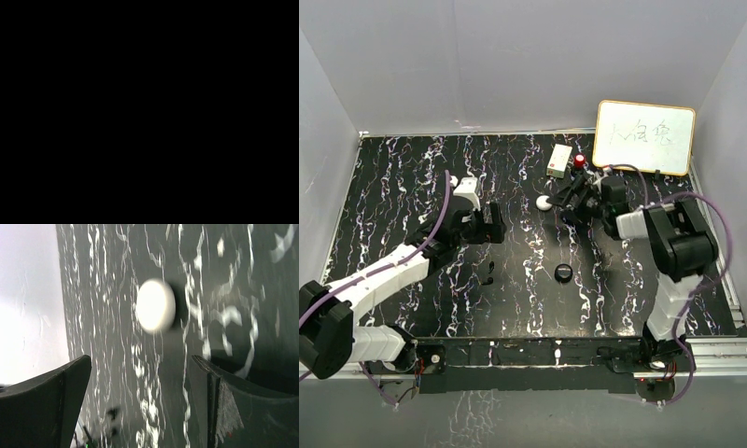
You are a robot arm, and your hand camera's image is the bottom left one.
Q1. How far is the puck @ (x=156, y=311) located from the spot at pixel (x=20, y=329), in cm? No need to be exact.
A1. Just about 68 centimetres.

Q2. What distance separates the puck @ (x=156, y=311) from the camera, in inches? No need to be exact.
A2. About 7 inches from the camera.

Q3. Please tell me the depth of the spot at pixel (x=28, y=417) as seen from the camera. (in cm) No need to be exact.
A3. It's roughly 7 centimetres from the lens.

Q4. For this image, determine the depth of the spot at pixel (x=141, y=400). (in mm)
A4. Depth: 250 millimetres.

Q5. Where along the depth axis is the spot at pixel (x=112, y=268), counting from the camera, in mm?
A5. Estimated at 281 millimetres.

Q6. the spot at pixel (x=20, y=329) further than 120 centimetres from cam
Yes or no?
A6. no

